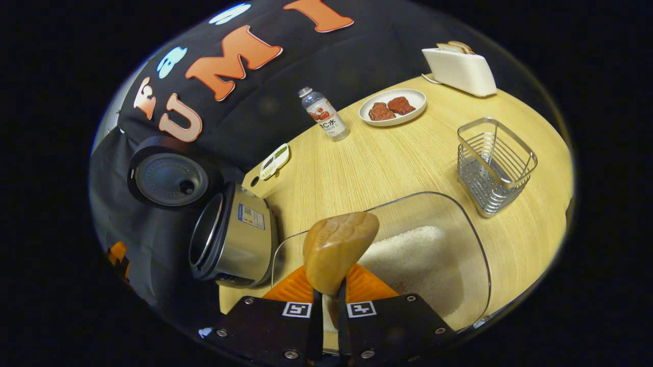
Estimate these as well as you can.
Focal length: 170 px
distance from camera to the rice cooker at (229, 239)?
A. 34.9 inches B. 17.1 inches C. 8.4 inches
C. 8.4 inches
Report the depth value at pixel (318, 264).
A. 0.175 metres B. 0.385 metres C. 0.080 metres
C. 0.080 metres
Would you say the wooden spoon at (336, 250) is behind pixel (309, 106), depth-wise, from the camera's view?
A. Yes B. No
B. No
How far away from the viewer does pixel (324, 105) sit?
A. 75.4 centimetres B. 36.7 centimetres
B. 36.7 centimetres
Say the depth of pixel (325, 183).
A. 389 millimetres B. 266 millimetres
A. 389 millimetres
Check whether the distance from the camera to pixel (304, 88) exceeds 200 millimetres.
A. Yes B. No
A. Yes
